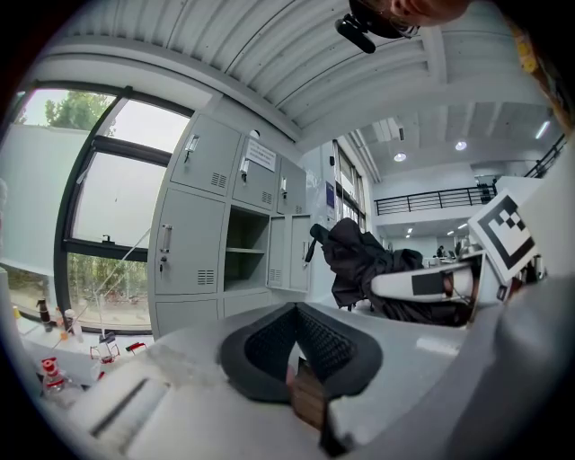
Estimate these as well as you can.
Operator: Estimate the camera's range to the spot at pixel [362, 261].
Robot: Somewhere near 14.9 centimetres.
Operator: What's the range from the camera to the spot at pixel [315, 174]?
Robot: The depth is 200.0 centimetres.
Operator: How far does the camera sit from the spot at pixel [350, 140]?
Robot: Somewhere near 372.7 centimetres.
Operator: What depth would a depth sensor at the camera report for the spot at pixel [201, 202]?
Robot: Depth: 52.8 centimetres.
Operator: Please report the distance between the lens and the spot at pixel [199, 129].
Robot: The depth is 51.2 centimetres.
